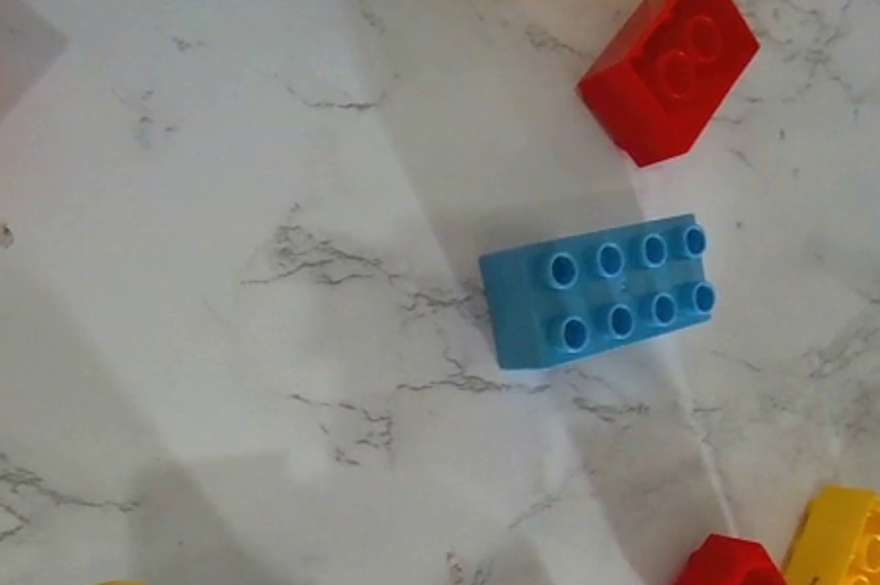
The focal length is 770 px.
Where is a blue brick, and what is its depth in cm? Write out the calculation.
Position in the image: (570, 299)
Opposite edges: (589, 234), (611, 347)
Size in the image = √((611 - 589)² + (347 - 234)²) = 115 px
True size ≈ 3.0 cm
Depth = focal length · true size / size in the image = 770 · 3.0 / 115 = 20.1 cm
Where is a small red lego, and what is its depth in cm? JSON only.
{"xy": [678, 55], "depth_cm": 20.9}
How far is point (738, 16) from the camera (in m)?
0.219
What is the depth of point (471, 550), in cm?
20.3
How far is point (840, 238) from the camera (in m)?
0.282
